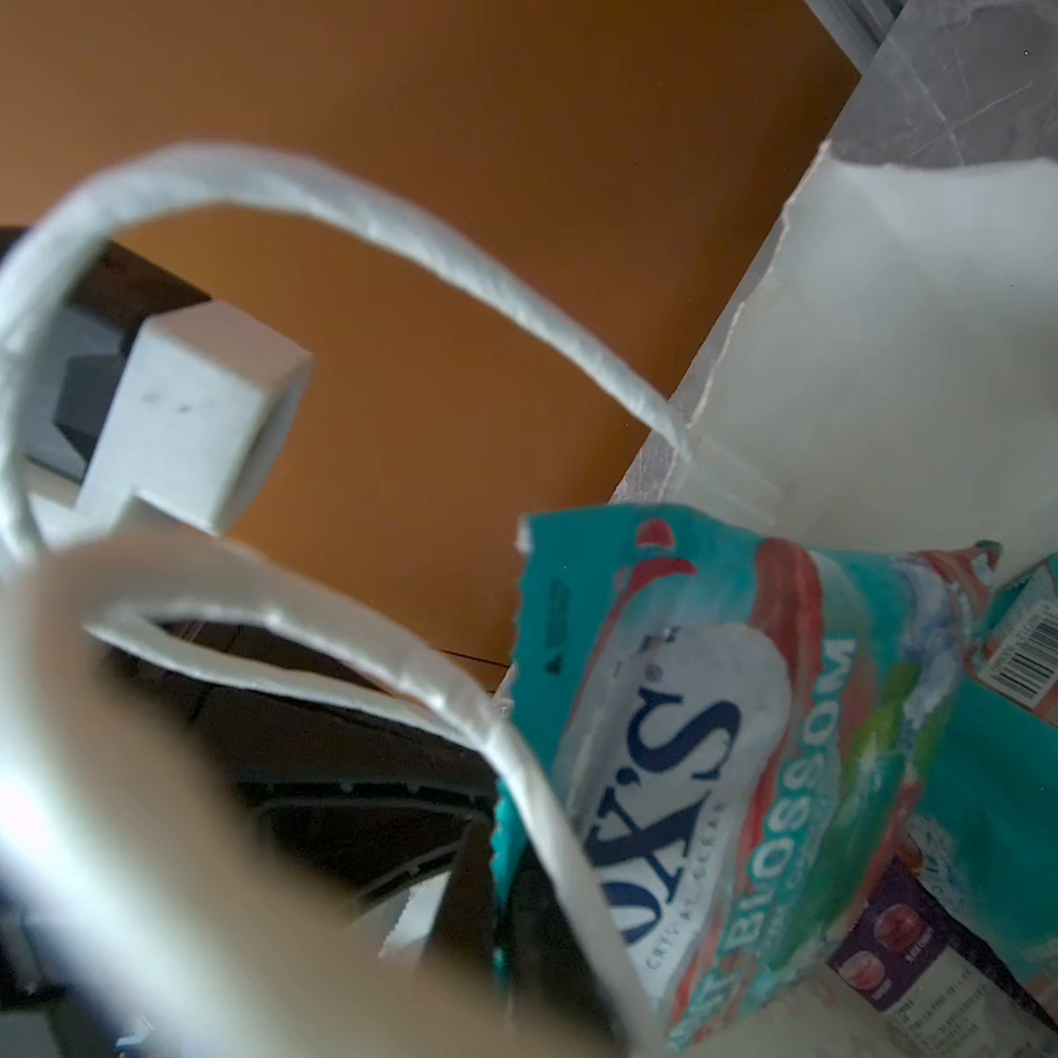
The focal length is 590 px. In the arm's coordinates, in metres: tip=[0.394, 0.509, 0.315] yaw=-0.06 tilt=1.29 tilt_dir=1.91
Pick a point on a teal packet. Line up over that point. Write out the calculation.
Teal packet: at (682, 736)
Where the gripper would land: (1021, 904)
Gap right in the picture ≈ 0.030 m, after correcting for the viewing angle (in raw pixels, the point is left of the landing spot)
Gap up in the picture ≈ 0.012 m
Picture right, in the arm's axes = (cos(yaw), sin(yaw)) = (cos(-0.06), sin(-0.06)) = (0.998, -0.060)
Picture up, in the arm's axes = (-sin(yaw), cos(yaw)) = (0.060, 0.998)
Move = gap right × picture right + gap up × picture up = 0.030 × (0.998, -0.060) + 0.012 × (0.060, 0.998) = (0.031, 0.010) m
Target = tip + move = (0.394, 0.509) + (0.031, 0.010) = (0.425, 0.519) m
Distance to move = √(0.031² + 0.010²) = 0.033 m
Already lined up (within 0.02 m)? 0.033 ≥ 0.02, so no
